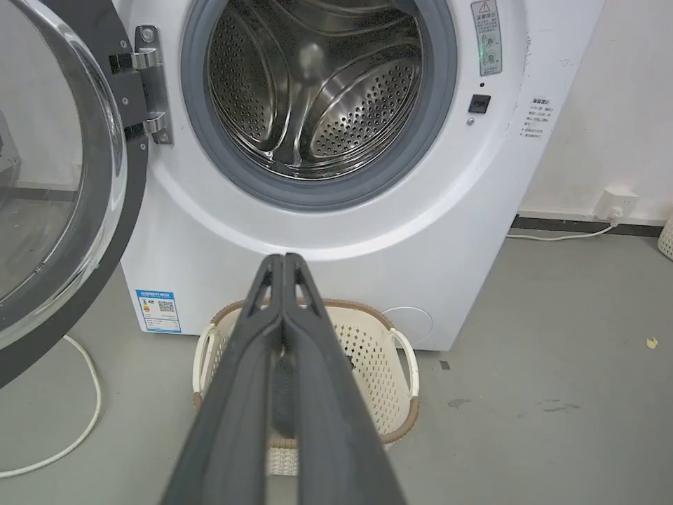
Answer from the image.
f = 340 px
### Tell me the distance between point [467, 466] and point [568, 463].
(A) 175mm
(B) 92mm
(A) 175mm

### What's the straight distance from point [597, 173] over to point [421, 163]?
(A) 264mm
(B) 901mm
(C) 488mm
(B) 901mm

### Is point [421, 163] farther from the camera than point [568, 463]?
(A) No
(B) Yes
(A) No

### What's the range from the camera to point [61, 297]?
(A) 281mm
(B) 199mm
(A) 281mm

### Say which is nearer to the lens: point [467, 466] or point [609, 386].
(A) point [609, 386]
(B) point [467, 466]
(B) point [467, 466]

### Along the viewing direction, how far away is point [93, 149]?
(A) 306mm
(B) 174mm
(A) 306mm

### Give the depth of point [597, 173] relative to the camera.
(A) 1666mm
(B) 1095mm
(B) 1095mm

